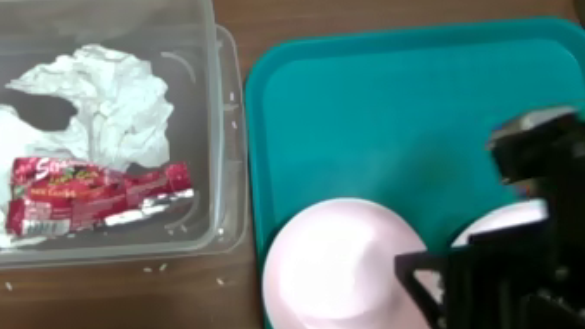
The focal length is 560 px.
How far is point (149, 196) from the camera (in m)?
0.405
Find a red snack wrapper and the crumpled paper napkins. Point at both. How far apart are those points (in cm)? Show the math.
Red snack wrapper: pixel (96, 194), depth ≈ 42.0 cm
Crumpled paper napkins: pixel (106, 94), depth ≈ 45.6 cm
Gap across the image ≈ 7.6 cm
Depth gap = 45.6 - 42.0 = 3.6 cm
Straight-line distance = √(gap across the image² + depth gap²) = √(7.6² + 3.6²) = 8.4 cm
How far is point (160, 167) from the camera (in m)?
0.448
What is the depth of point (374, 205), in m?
0.410
